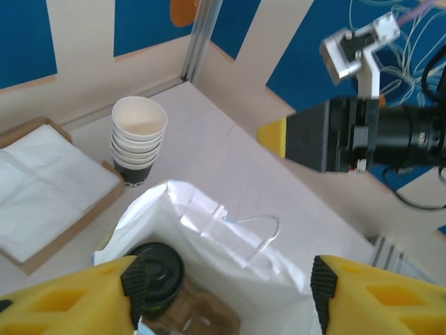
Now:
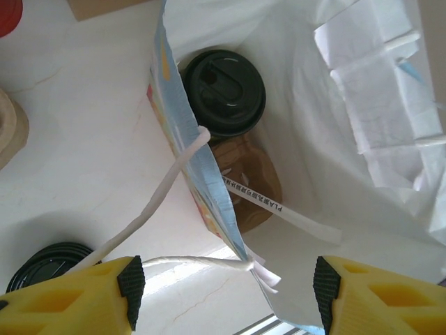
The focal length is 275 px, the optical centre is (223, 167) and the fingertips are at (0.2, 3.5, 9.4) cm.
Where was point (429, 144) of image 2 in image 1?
[263, 248]
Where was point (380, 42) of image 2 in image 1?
[210, 214]
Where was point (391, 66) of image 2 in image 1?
[222, 222]
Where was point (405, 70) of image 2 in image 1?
[228, 221]
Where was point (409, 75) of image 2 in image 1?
[232, 222]
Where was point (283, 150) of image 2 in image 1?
[215, 283]
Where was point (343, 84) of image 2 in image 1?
[211, 236]
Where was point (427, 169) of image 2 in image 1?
[273, 259]
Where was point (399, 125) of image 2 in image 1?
[246, 245]
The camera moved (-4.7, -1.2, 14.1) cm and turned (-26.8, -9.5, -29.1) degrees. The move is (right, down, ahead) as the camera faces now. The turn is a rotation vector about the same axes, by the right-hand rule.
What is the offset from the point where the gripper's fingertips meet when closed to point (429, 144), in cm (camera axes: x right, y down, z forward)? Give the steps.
In image 1: (263, 248)
Lens distortion: small
Corrected for the turn = (263, 248) rotated by (26.8, 9.5, 29.1) degrees = (295, 143)
Parallax in x = 295 - 429 = -134 px
Pixels from centre = 295 - 223 = 72 px
Depth = (focal length * move right - pixels from centre * move ahead) / parallax = (275 * (-4.7) - 72 * 14.1) / (-134) = (-1292.5 - 1015.2) / (-134) = -2307.7 / (-134) = 17.2 cm
Right of the camera: about 13.1 cm
Down from the camera: about -1.4 cm
From the fingertips = (right, down, depth) - fingertips = (13.1, -1.4, 17.2) - (0.2, 3.5, 9.4) = (12.9, -4.9, 7.8) cm
Would closing now pinch that exact spot? no
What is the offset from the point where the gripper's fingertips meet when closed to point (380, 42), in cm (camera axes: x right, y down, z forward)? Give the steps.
In image 1: (210, 214)
Lens distortion: small
Corrected for the turn = (210, 214) rotated by (26.8, 9.5, 29.1) degrees = (266, 87)
Parallax in x = 266 - 380 = -114 px
Pixels from centre = 266 - 223 = 43 px
Depth = (focal length * move right - pixels from centre * move ahead) / parallax = (275 * (-4.7) - 43 * 14.1) / (-114) = (-1292.5 - 606.3) / (-114) = -1898.8 / (-114) = 16.7 cm
Right of the camera: about 9.7 cm
Down from the camera: about -7.6 cm
From the fingertips = (right, down, depth) - fingertips = (9.7, -7.6, 16.7) - (0.2, 3.5, 9.4) = (9.5, -11.1, 7.3) cm
Would closing now pinch that exact spot? no
